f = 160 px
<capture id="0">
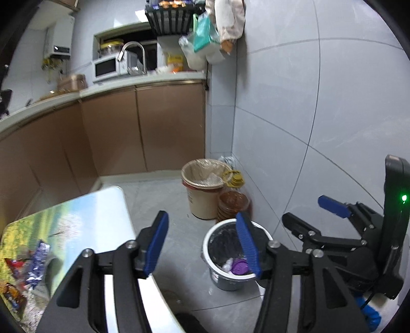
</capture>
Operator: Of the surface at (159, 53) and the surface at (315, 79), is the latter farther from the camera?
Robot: no
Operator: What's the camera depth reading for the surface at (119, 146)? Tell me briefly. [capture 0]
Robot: Around 104.0 cm.
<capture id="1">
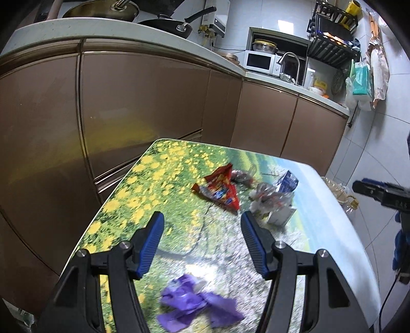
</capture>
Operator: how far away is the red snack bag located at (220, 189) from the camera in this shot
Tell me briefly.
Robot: 29.2 cm.
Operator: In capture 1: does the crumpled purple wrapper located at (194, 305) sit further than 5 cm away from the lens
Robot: yes
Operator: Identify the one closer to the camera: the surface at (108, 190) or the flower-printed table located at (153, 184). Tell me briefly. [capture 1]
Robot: That's the flower-printed table located at (153, 184).
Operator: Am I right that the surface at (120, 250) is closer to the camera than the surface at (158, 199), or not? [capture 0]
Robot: yes
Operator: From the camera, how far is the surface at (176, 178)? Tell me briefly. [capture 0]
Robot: About 126.3 cm.
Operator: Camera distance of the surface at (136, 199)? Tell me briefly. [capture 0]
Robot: Roughly 105.7 cm from the viewpoint.
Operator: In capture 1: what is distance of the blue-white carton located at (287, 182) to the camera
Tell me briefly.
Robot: Around 29.7 cm.
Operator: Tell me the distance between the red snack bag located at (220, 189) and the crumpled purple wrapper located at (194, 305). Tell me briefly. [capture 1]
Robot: roughly 20.8 cm
